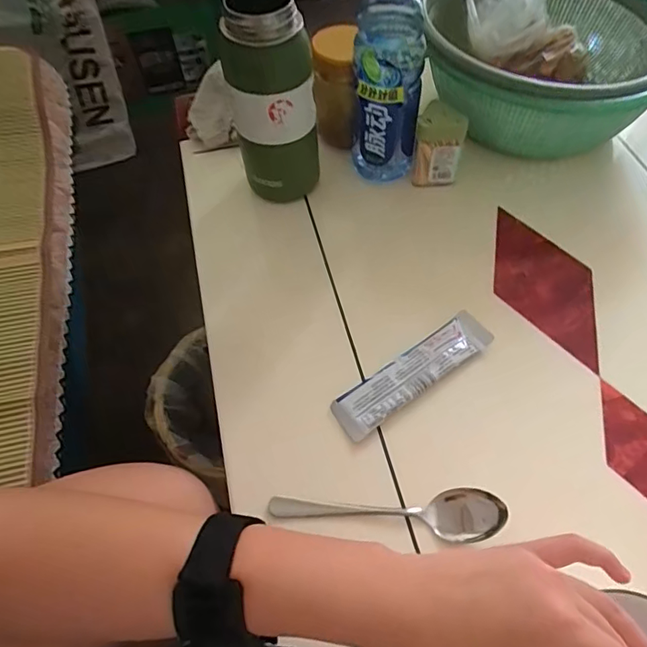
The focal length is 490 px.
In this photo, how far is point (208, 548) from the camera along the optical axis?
26.3cm

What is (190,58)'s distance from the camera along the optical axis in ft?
4.434

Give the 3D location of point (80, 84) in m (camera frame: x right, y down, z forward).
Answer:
(-0.534, -0.528, 1.151)

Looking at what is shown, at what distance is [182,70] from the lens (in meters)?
1.391

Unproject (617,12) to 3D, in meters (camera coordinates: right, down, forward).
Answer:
(0.357, -0.376, 0.594)

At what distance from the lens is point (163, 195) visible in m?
1.198

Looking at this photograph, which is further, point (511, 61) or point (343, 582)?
point (511, 61)

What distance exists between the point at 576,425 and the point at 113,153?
127.8 cm

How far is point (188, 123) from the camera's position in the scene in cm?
59.6

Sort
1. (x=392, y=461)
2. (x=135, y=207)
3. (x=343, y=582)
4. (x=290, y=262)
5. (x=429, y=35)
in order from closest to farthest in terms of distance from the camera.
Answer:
(x=343, y=582)
(x=392, y=461)
(x=429, y=35)
(x=290, y=262)
(x=135, y=207)

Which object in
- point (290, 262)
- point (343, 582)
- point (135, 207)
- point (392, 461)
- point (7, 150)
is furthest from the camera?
point (135, 207)

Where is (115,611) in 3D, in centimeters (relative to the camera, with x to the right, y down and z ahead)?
(-11.2, 15.6, 26.8)

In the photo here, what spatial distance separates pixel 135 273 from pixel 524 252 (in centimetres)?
89.3

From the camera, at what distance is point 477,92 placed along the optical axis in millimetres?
501

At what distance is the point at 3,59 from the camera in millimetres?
829

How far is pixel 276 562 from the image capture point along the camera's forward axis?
0.254 m

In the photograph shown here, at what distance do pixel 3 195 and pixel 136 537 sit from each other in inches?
25.04

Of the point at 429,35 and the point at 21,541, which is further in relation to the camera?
the point at 429,35

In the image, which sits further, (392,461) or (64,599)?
(392,461)

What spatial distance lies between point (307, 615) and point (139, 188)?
1229mm

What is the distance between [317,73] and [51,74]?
565 millimetres

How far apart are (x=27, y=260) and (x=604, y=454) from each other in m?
0.683

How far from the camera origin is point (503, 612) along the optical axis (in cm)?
22.3
